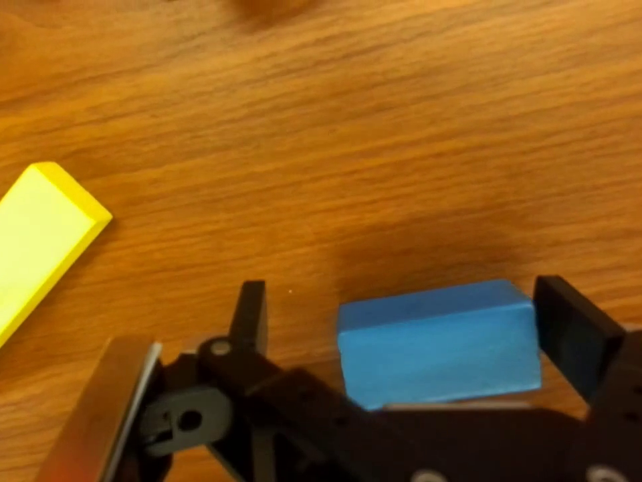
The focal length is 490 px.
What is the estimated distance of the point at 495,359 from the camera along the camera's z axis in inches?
5.79

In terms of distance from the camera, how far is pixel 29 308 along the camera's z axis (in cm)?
18.5

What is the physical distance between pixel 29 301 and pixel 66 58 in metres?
0.088

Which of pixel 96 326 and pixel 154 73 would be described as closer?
pixel 154 73

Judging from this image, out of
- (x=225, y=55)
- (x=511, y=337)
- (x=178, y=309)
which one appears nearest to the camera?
(x=511, y=337)

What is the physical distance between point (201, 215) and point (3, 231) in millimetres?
67

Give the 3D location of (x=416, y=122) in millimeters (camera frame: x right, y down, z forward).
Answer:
(33, -41, 168)

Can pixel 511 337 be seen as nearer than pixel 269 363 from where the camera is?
No

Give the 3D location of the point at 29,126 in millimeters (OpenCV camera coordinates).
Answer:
(-107, -42, 180)

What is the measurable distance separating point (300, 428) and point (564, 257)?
0.426 ft

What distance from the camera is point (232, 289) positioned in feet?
0.611

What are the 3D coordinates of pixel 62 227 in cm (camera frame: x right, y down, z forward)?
(-8.9, -0.4, 16.9)

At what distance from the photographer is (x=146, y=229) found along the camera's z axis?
0.184m

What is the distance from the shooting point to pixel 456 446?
8.5cm

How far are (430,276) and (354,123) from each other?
2.41 inches

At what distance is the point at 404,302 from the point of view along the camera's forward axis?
0.544 feet

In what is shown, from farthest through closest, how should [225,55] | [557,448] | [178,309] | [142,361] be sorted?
[178,309], [225,55], [142,361], [557,448]

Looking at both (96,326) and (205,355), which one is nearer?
(205,355)

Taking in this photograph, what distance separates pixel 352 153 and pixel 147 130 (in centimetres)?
7.4

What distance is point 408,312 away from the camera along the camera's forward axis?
15.7 centimetres

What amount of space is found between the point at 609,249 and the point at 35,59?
21.3 cm

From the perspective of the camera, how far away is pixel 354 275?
7.13 inches

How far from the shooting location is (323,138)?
6.77 inches
